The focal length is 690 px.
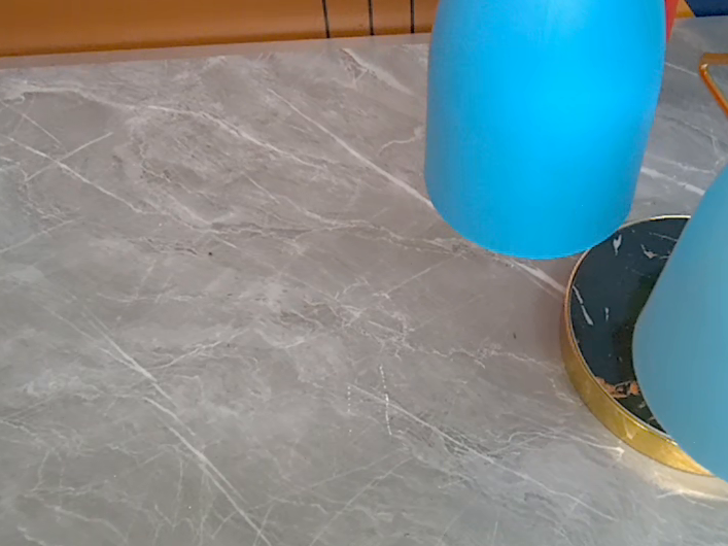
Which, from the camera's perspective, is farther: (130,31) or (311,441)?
(130,31)

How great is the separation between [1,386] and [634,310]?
13.76 inches

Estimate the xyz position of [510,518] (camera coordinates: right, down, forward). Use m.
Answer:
(0.072, 0.113, 0.326)

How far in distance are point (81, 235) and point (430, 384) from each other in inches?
9.62

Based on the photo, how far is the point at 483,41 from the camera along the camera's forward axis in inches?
8.03

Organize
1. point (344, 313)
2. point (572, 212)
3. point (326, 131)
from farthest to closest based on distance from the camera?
point (326, 131), point (344, 313), point (572, 212)

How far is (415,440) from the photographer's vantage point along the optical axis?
357mm

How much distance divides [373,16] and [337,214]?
22.6 cm

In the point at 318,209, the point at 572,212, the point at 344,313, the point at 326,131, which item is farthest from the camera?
the point at 326,131

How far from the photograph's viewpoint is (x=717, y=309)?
0.164 meters

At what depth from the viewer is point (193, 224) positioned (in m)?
0.469

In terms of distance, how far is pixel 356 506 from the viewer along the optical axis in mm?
338

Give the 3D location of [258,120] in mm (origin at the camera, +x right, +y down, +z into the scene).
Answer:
(-72, -102, 531)

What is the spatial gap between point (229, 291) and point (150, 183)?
4.34 inches

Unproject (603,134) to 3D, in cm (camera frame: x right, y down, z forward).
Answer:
(7.5, -4.0, 21.1)

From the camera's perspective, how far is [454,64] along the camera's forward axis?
215 mm

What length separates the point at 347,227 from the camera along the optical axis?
45.7 cm

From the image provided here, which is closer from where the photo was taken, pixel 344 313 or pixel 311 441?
pixel 311 441

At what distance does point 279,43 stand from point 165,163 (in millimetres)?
148

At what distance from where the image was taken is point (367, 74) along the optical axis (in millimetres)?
556

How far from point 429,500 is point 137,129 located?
1.113 ft

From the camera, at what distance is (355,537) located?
0.329 m

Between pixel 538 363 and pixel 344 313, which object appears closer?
pixel 538 363
